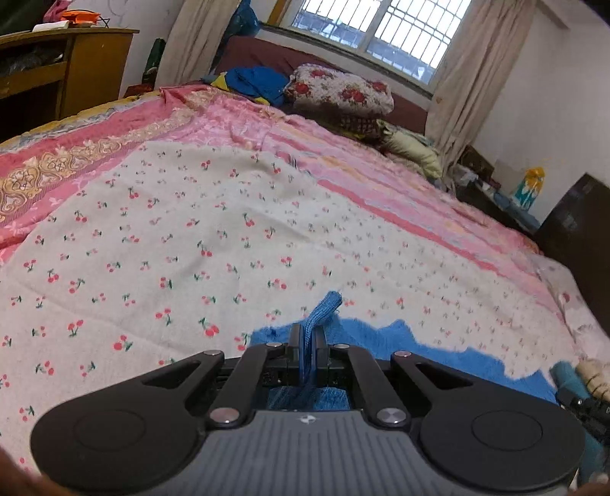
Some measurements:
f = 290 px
Is the point at <138, 121> less than 100 cm away from where the picture was taken? Yes or no?
yes
Can you tell me whether the point at <214, 274> or the point at <226, 102> is closer to the camera?
the point at <214, 274>
Between the point at <248, 45> and the point at <522, 398>, what's closest to the camera?
the point at <522, 398>
How much distance separates the camera from the point at <495, 355>, in cm?
35.8 cm
What's the depth to the point at <200, 49>, in cm?
147.5 cm
